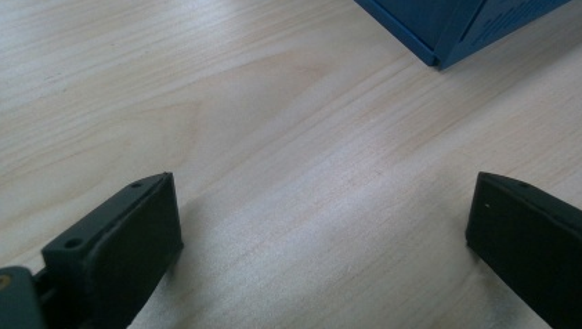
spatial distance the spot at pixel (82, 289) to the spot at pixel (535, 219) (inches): 4
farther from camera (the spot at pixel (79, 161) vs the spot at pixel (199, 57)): spot at pixel (199, 57)
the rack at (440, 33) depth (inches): 5
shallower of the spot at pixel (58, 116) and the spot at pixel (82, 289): spot at pixel (82, 289)
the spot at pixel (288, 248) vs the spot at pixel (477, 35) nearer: spot at pixel (288, 248)
